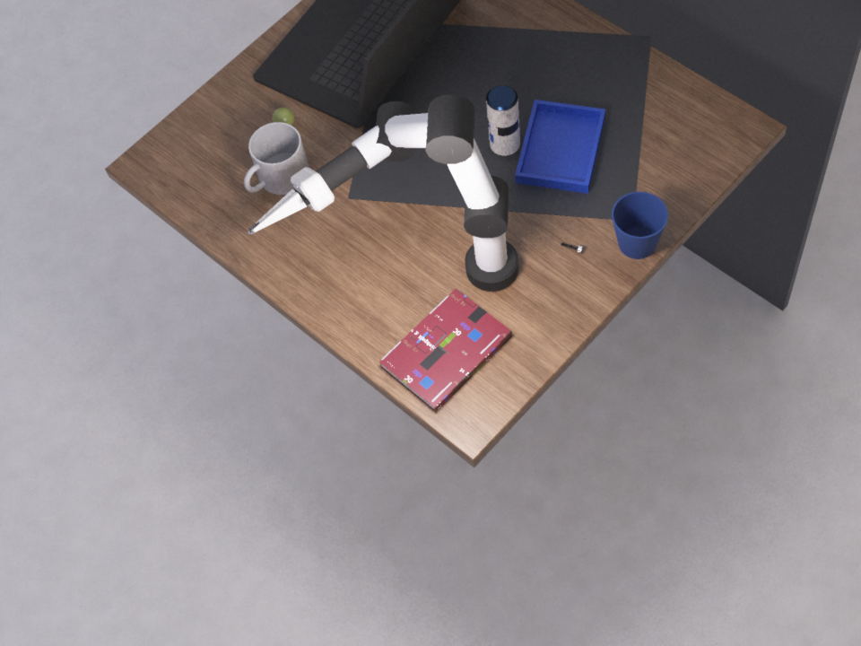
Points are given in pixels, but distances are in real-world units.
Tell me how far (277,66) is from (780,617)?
1.512m

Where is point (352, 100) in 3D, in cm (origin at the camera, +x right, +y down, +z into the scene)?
(-14.0, -40.1, 240.9)

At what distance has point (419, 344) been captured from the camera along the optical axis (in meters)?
2.144

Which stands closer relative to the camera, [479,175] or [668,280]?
[479,175]

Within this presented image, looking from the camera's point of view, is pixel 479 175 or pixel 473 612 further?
pixel 473 612

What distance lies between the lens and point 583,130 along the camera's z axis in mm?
2339

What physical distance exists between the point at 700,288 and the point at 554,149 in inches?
38.41

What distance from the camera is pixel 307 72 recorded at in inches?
96.46

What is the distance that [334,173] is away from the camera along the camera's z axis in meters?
2.154

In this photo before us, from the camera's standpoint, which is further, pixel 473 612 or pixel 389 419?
pixel 389 419

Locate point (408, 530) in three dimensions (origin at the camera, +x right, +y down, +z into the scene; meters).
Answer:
(-0.048, 0.457, 2.944)

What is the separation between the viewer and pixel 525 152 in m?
2.304

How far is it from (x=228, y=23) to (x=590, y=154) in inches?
67.97

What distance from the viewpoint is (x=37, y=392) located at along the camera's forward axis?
10.496ft

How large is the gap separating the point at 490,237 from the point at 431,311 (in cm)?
17.8

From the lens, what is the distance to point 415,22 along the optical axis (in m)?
2.313

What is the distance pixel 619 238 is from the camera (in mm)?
2168
